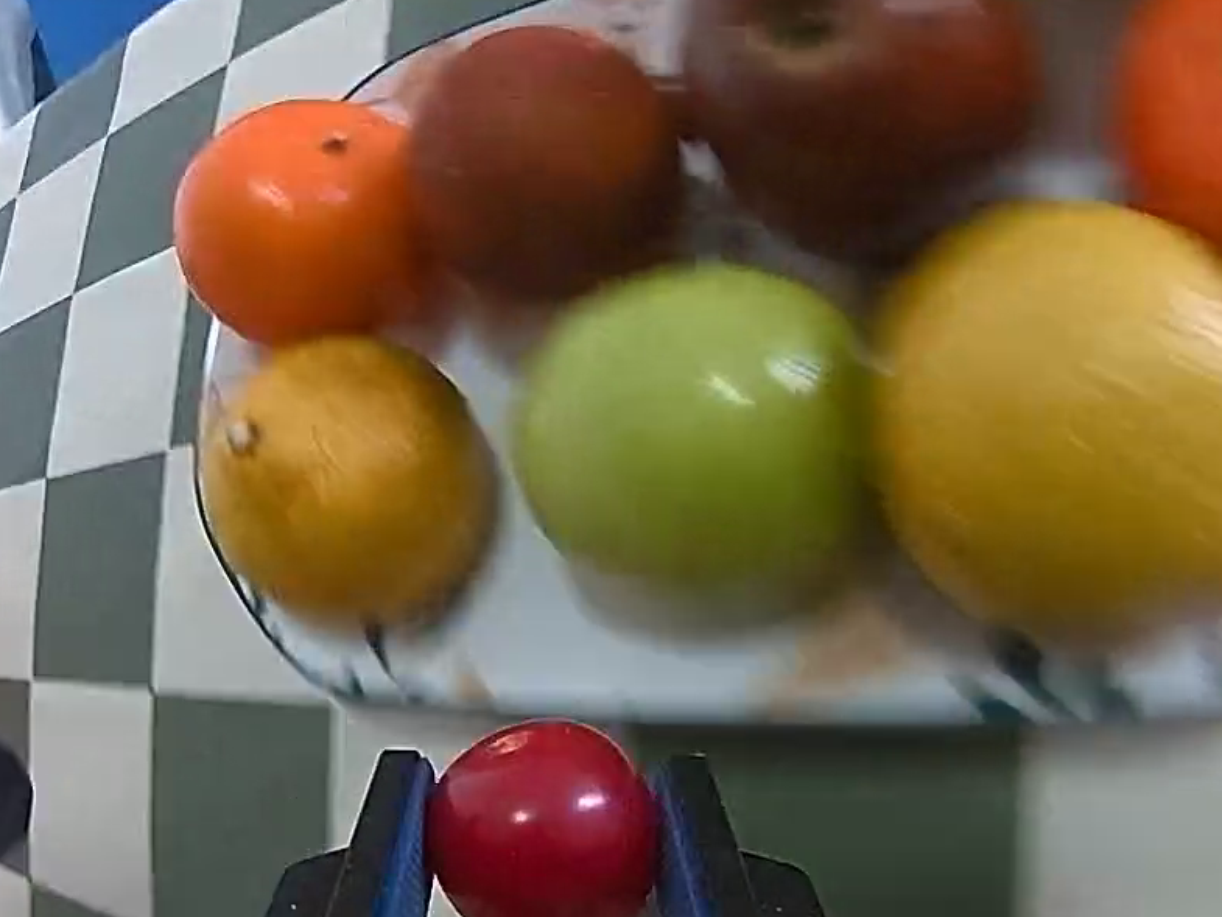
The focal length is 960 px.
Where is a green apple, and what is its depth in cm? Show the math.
Location: (688, 430)
Endpoints: (689, 265), (689, 592)
Span in pixels = 592 − 265 = 327 px
True span ≈ 5.0 cm
Depth = focal length × true span ÷ span in pixels = 960 × 5.0 ÷ 327 = 14.7 cm
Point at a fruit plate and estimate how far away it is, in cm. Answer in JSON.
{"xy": [533, 634], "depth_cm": 18.7}
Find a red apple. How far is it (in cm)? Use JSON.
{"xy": [861, 72], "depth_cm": 12.1}
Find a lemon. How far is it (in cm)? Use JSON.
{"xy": [1095, 424], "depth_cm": 9.9}
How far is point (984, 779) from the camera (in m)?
0.153
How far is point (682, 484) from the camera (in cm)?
13.7
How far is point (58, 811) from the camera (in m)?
0.294
